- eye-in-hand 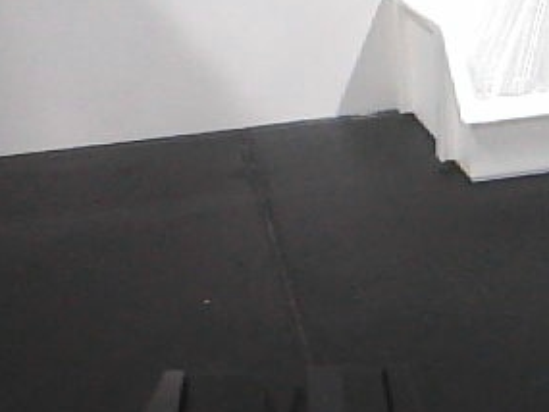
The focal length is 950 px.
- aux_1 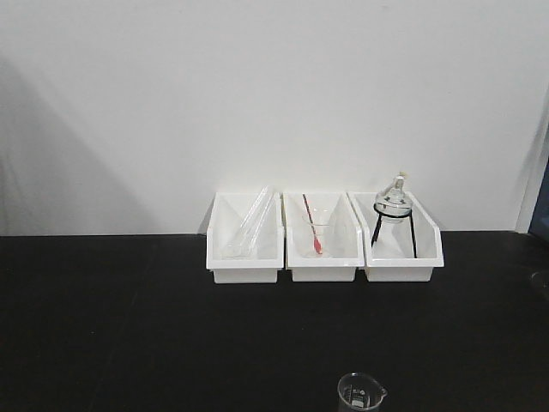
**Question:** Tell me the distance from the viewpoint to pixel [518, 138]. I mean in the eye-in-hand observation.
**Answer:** That's 67.7 cm.

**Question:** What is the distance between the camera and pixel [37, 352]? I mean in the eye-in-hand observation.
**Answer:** Roughly 52.1 cm.

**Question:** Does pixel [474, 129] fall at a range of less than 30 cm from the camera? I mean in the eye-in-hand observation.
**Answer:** no

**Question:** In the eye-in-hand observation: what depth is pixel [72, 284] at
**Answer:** The camera is 59.9 cm from pixel [72, 284].

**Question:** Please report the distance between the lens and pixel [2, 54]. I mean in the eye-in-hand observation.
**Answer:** It's roughly 82.6 cm from the lens.

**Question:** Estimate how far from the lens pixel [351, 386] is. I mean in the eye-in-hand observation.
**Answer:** That's 10.7 cm.

